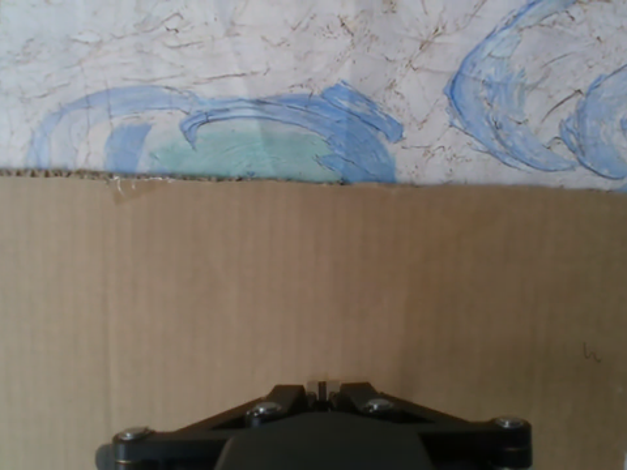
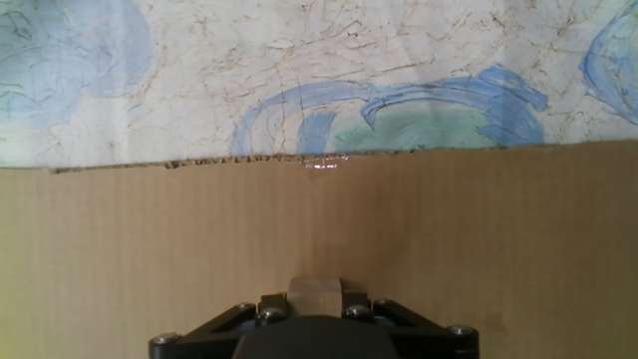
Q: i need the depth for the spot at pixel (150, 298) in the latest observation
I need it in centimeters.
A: 29.6
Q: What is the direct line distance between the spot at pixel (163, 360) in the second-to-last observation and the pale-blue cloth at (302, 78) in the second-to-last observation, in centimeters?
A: 17.6
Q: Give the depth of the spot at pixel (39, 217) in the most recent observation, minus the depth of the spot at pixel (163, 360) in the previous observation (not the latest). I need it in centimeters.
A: -4.6
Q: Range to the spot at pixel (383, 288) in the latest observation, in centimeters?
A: 29.4
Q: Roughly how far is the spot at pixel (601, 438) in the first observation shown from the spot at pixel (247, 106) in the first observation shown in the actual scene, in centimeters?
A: 26.5
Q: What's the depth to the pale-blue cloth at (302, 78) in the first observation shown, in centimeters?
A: 31.2
